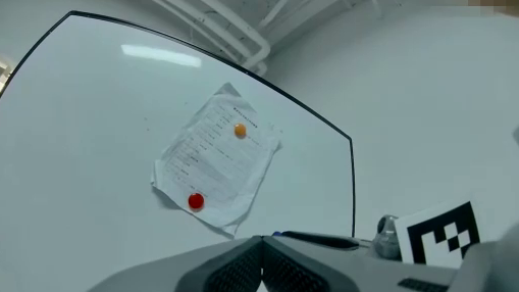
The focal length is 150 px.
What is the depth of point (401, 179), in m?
0.61
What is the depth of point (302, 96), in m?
1.33
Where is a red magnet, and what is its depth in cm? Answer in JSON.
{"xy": [195, 201], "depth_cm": 27.3}
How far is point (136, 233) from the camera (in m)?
0.21
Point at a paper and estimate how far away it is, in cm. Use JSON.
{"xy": [207, 159], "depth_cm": 31.1}
